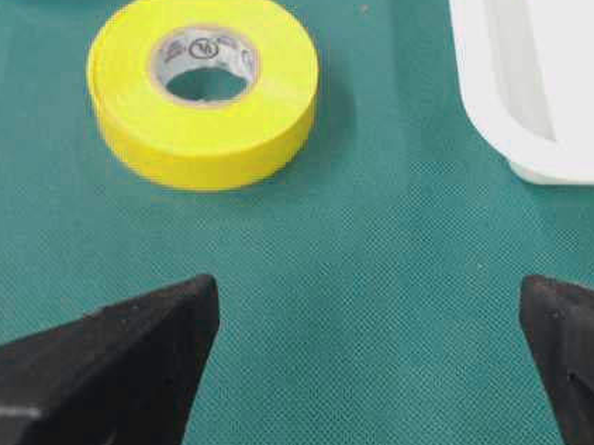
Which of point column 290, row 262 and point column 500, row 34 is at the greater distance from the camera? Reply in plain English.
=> Looks like point column 500, row 34.
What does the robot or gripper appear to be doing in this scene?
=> It seems to be getting ready to pick something up from the green surface.
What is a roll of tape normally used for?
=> Sticking, wrapping or sealing things
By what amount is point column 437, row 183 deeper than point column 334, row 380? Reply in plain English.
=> That's about 4 centimeters.
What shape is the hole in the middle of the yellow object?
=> Round
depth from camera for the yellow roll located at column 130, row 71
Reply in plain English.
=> The yellow roll located at column 130, row 71 sits about 30 centimeters away.
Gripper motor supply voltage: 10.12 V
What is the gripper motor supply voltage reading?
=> 10.12 V
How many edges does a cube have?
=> 12 edges
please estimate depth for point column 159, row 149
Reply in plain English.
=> Somewhere near 28 centimeters.
